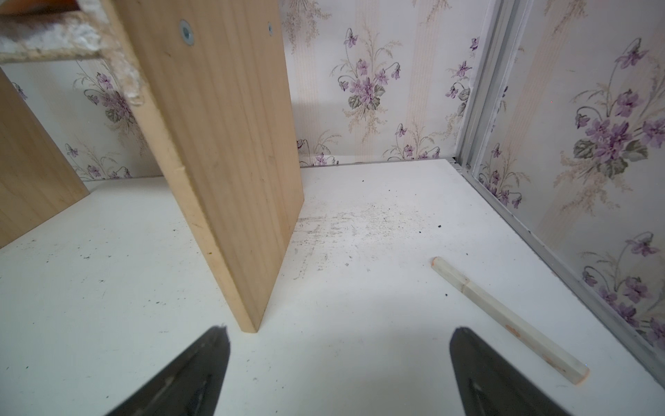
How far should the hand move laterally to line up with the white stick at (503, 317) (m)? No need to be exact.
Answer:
Right: 0.15 m
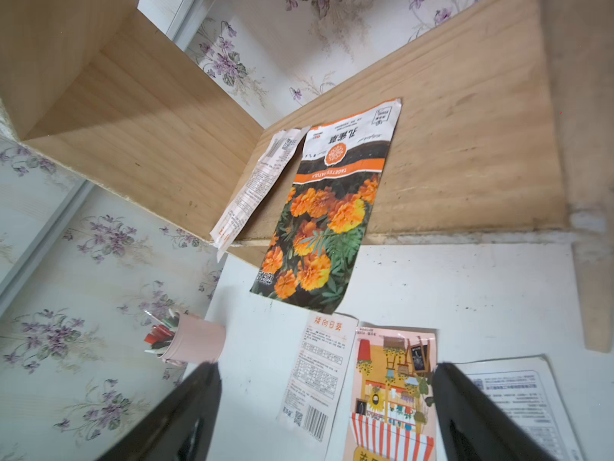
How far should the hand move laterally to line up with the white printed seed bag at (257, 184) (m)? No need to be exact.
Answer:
Left: 0.08 m
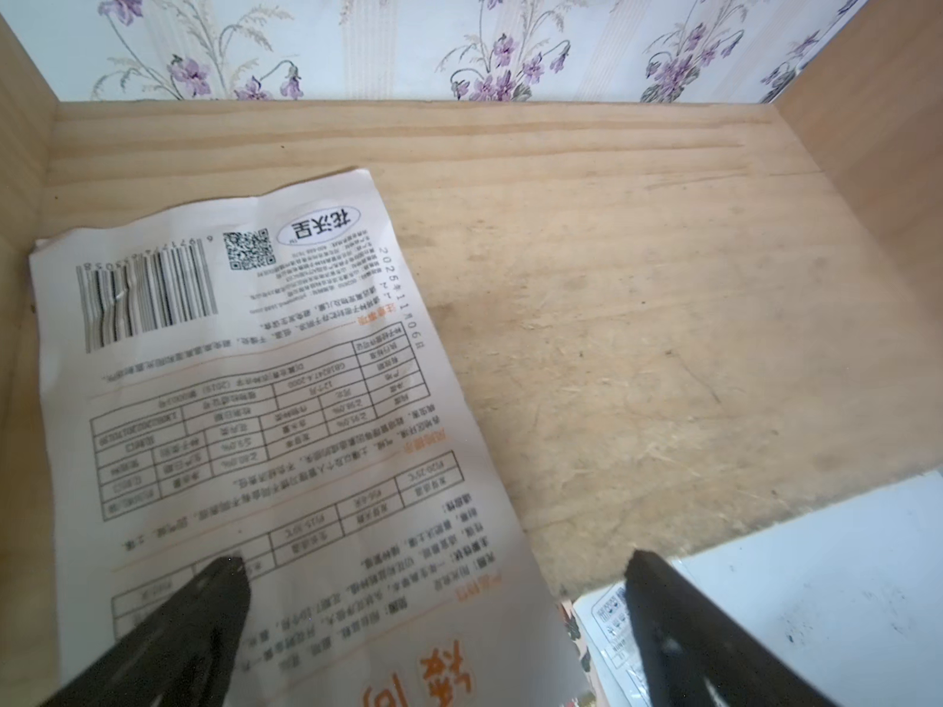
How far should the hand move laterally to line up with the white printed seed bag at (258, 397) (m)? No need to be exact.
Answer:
Left: 0.05 m
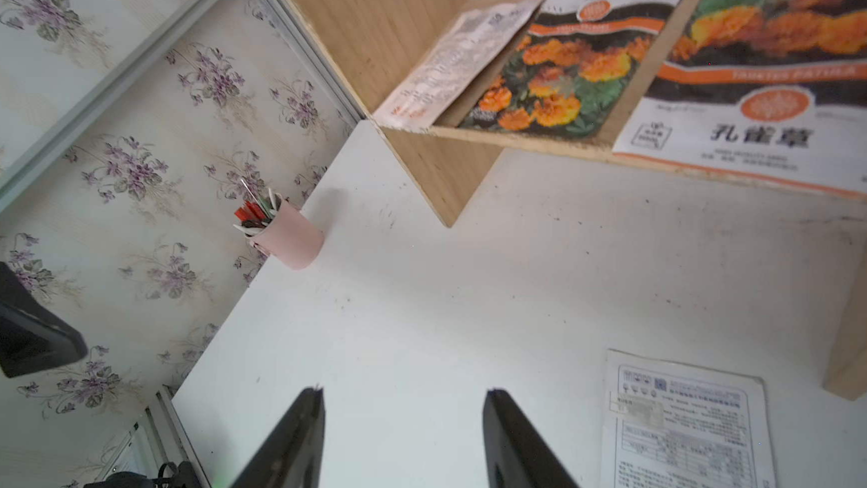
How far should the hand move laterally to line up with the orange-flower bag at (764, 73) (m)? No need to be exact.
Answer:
Right: 0.19 m
